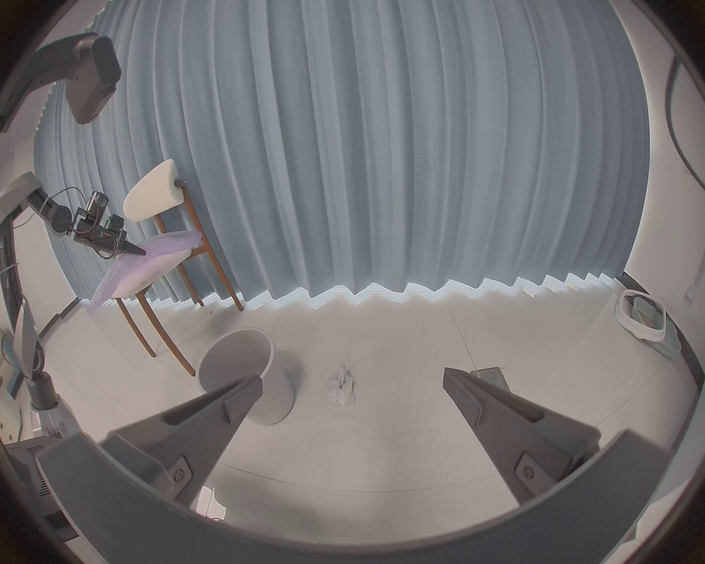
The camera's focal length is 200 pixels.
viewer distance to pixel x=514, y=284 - 0.911 m
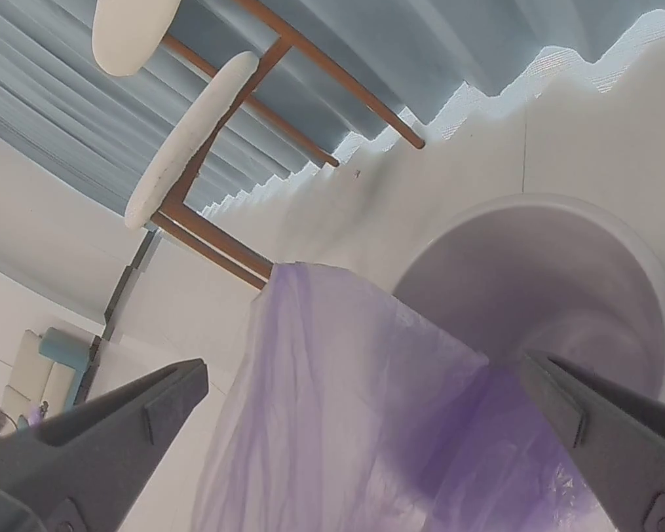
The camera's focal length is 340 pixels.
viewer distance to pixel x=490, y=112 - 0.624 m
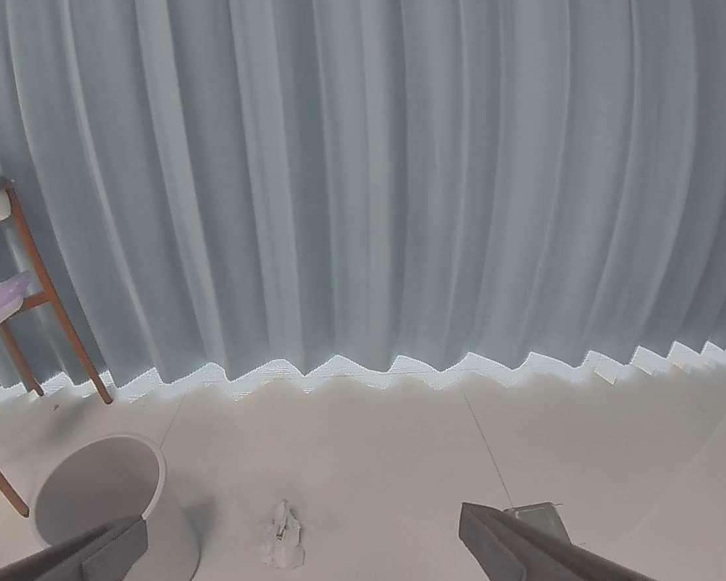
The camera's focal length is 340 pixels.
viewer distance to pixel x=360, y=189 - 0.768 m
